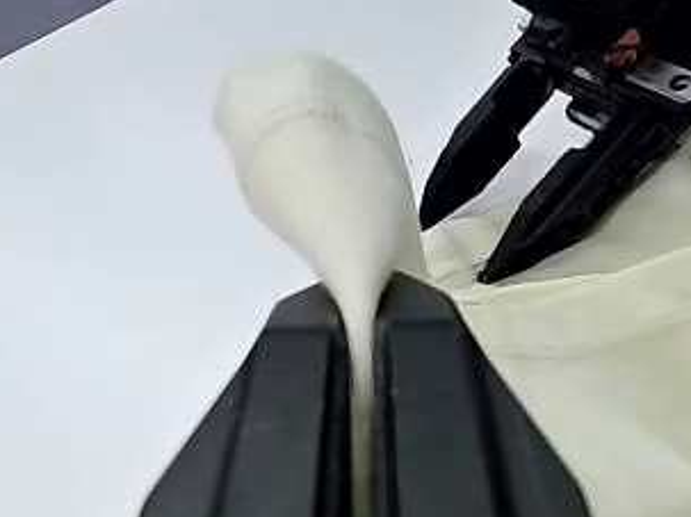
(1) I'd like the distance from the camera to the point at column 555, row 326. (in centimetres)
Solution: 20.6 centimetres or so.
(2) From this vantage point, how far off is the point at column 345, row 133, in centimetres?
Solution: About 10.9 centimetres.
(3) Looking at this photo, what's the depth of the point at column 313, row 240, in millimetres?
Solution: That's 97 millimetres.
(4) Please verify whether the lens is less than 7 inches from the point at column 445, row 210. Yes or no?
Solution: no
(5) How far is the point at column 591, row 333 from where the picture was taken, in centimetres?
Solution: Close to 20.2 centimetres.
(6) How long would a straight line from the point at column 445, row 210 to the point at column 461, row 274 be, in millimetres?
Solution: About 39 millimetres, straight-line.
